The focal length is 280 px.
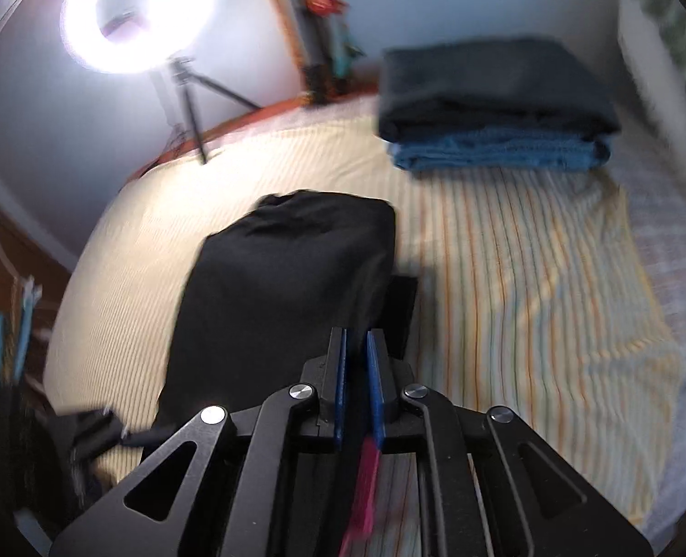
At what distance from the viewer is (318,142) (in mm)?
319

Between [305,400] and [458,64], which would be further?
[458,64]

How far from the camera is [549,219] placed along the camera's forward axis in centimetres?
17.7

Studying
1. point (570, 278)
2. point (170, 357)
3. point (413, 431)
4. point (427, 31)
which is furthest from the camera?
point (427, 31)

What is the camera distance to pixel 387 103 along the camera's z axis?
0.653 ft

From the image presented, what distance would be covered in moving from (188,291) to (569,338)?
0.289 meters

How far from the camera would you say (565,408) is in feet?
0.382

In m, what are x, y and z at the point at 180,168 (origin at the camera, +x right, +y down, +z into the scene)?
(-0.304, -0.201, 0.435)

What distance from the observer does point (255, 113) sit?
1.510 feet

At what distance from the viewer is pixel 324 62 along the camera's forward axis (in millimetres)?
326

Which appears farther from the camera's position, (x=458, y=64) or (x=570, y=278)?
(x=458, y=64)

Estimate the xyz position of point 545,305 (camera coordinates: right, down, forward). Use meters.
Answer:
(0.131, 0.019, 0.150)

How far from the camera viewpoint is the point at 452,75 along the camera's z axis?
19.3 centimetres

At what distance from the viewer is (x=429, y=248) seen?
0.659ft

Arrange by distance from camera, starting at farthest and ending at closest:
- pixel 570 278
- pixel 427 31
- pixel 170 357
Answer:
1. pixel 427 31
2. pixel 170 357
3. pixel 570 278

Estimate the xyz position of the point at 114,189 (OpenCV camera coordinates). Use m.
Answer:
(-0.775, -0.290, 0.690)

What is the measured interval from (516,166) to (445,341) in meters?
0.174

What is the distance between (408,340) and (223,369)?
13.0 cm

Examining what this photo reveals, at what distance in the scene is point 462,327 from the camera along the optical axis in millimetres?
164

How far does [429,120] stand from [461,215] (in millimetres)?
82

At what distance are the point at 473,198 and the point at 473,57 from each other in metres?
0.167

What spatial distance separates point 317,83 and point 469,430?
0.445 meters

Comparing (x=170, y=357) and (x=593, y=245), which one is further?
(x=170, y=357)
